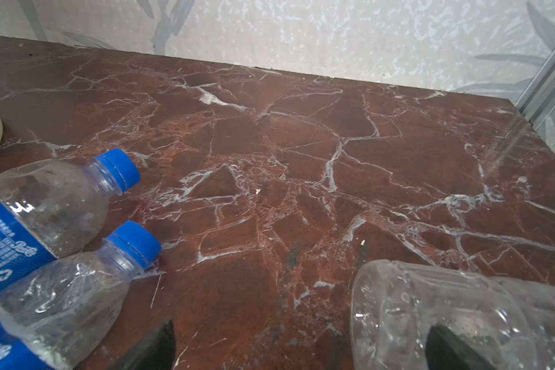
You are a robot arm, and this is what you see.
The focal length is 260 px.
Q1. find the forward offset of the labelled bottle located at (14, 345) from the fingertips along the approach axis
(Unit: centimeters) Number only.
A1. 1.0

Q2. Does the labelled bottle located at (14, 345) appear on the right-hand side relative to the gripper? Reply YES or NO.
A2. NO.

